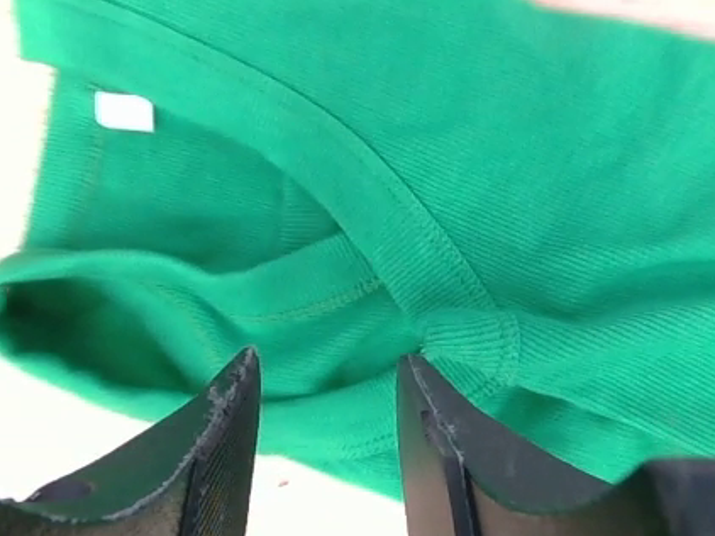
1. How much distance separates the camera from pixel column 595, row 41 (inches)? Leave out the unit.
8.0
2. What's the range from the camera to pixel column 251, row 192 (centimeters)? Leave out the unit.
22.9
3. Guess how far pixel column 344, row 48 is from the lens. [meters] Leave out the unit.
0.211
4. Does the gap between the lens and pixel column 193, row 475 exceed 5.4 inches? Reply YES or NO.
NO
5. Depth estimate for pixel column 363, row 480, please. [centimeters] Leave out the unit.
21.9
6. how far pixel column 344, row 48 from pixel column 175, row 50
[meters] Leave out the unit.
0.053
